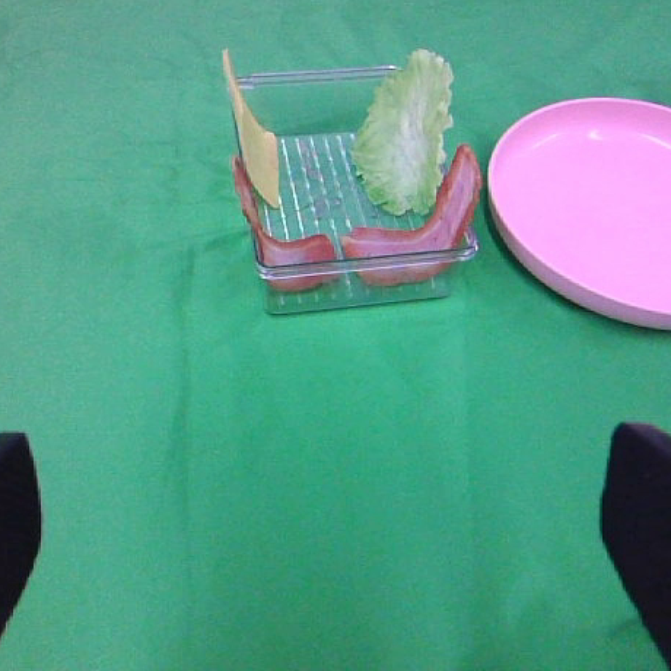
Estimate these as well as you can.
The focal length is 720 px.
> is the lettuce more right than the gripper fingers
a: No
b: Yes
b
> Along the approach axis, how far is the lettuce ahead of the jaws?
a: 75 centimetres
b: 20 centimetres
c: 144 centimetres
d: 39 centimetres
d
> Still short of the on-edge bacon strip at (314, 248) after the jaws advance 18 centimetres straight ahead?
a: No
b: Yes
b
